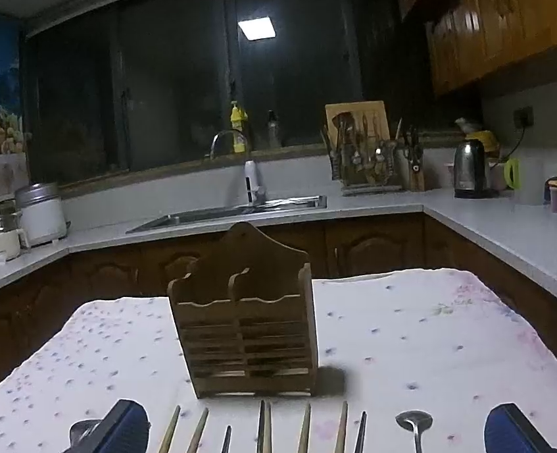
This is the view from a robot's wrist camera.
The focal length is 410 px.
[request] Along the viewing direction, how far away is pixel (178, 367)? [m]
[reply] Around 0.512 m.
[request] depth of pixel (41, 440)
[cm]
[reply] That's 35.6 cm.
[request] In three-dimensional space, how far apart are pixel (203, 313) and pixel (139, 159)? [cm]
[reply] I get 197.7 cm.
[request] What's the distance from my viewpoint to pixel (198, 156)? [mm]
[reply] Approximately 2146 mm.
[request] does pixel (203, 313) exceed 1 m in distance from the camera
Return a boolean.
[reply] False
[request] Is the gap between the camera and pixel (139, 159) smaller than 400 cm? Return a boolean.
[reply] True
